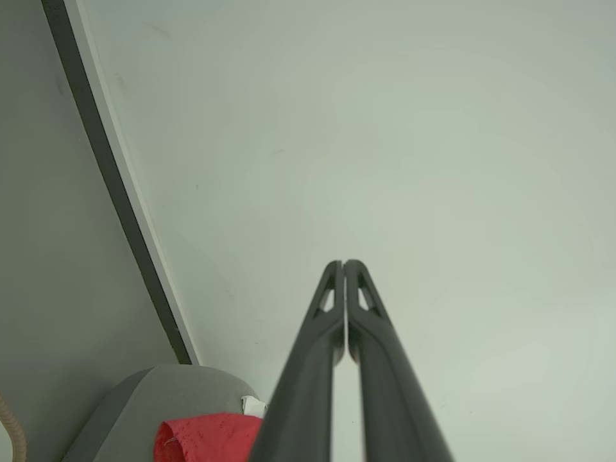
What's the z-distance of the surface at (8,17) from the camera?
49 cm.
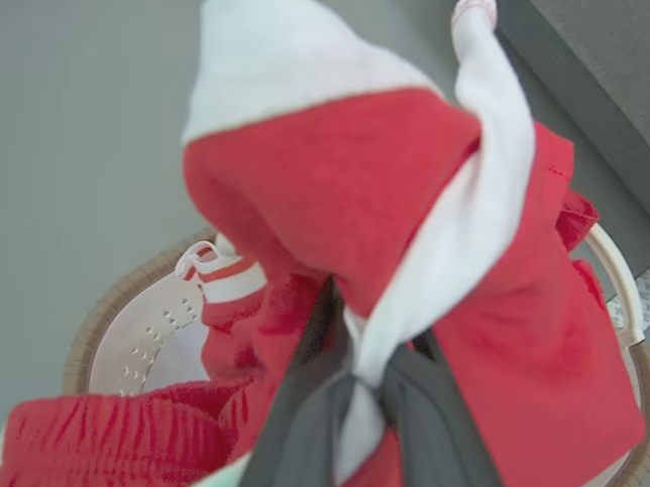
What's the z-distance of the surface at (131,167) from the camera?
45 cm.
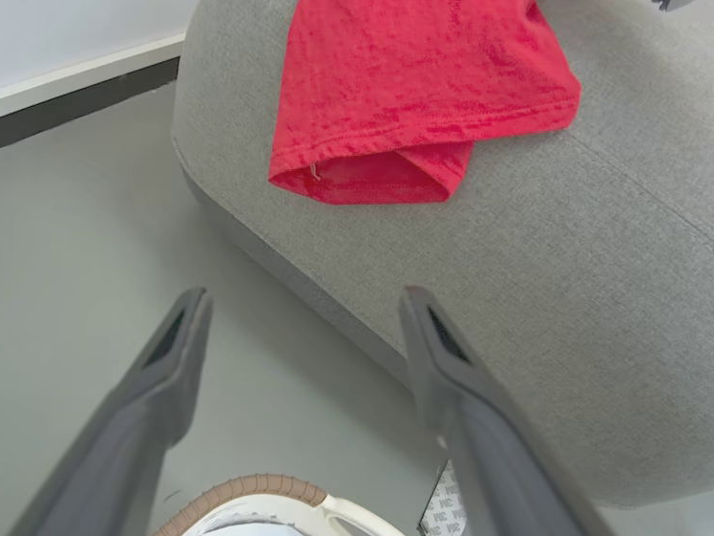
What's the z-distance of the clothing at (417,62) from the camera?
28 cm.
